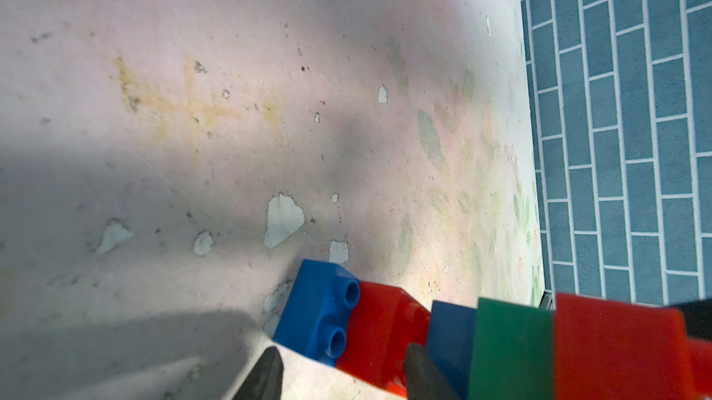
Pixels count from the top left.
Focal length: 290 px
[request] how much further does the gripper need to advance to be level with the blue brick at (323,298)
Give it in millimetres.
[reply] 11 millimetres.
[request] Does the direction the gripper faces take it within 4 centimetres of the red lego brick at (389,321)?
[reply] Yes.
